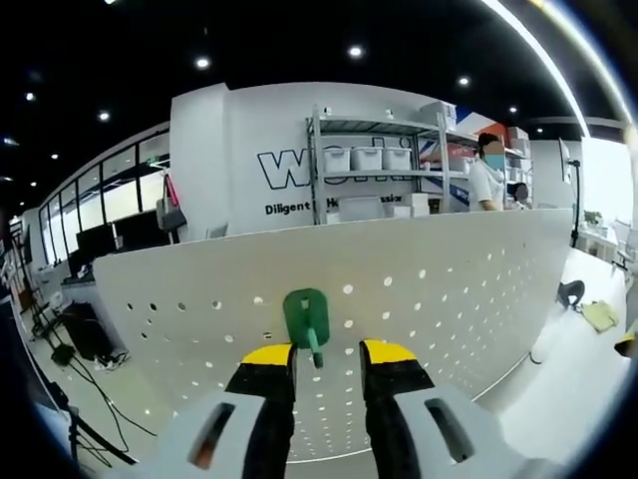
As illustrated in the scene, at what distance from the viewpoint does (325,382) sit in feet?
0.46

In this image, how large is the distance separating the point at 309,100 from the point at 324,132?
0.52 m

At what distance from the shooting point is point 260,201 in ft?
7.80

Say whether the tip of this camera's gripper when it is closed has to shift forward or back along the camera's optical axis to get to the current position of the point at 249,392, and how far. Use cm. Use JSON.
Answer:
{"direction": "back", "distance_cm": 6.2}

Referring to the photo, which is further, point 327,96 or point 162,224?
point 327,96

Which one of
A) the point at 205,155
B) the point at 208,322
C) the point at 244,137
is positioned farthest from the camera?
the point at 244,137

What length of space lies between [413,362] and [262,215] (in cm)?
250.3

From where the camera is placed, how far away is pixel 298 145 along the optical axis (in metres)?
2.30

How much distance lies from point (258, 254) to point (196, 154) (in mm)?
2442

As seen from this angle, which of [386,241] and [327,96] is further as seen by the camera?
[327,96]

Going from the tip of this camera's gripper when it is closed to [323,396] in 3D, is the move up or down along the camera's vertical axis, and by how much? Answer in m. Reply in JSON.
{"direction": "down", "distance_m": 0.080}

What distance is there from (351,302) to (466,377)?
9.63 inches

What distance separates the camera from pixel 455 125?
2078 mm

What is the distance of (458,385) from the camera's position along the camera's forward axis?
0.656ft

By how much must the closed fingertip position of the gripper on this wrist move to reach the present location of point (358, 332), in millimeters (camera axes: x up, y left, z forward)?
(-8, -25, 7)

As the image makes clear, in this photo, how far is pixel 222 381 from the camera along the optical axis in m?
0.13

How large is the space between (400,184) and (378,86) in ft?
4.80

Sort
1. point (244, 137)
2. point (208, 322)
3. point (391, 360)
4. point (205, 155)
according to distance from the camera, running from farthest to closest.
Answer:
point (244, 137) > point (205, 155) > point (208, 322) > point (391, 360)

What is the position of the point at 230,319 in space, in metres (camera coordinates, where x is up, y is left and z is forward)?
(-0.045, 0.057, 0.113)

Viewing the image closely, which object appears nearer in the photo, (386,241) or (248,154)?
(386,241)

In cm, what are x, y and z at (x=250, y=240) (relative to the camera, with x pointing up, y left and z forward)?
(0.2, 3.8, 10.3)

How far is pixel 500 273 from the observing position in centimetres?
15.0

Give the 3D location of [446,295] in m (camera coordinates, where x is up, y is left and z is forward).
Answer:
(-0.039, -0.093, 0.139)

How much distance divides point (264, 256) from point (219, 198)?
2284 mm

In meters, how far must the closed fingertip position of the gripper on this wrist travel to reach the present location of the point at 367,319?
0.03

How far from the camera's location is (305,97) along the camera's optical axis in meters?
2.16

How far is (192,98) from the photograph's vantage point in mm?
1659
